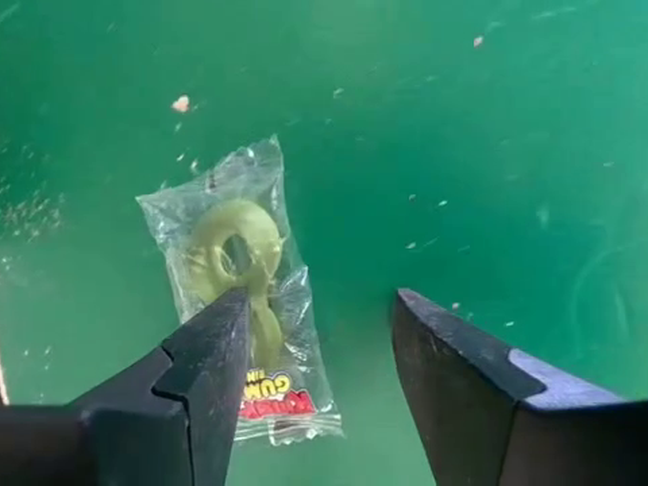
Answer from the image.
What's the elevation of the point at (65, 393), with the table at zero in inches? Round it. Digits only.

0

